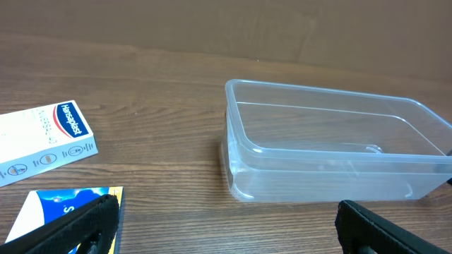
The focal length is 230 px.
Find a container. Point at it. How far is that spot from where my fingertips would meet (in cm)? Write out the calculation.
Where the fingertips would meet: at (224, 208), depth ≈ 9.5 cm
Container: at (322, 144), depth ≈ 39.1 cm
Ahead = object depth − fingertip depth = 39.1 − 9.5 = 29.6 cm
Right of the fingertips ≈ 16.4 cm
Down from the fingertips ≈ -0.4 cm
Straight-line distance = √(ahead² + right² + down²) = √(29.6² + 16.4² + (-0.4)²) = 33.8 cm
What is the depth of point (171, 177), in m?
0.284
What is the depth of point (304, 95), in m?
0.324
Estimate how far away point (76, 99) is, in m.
0.363
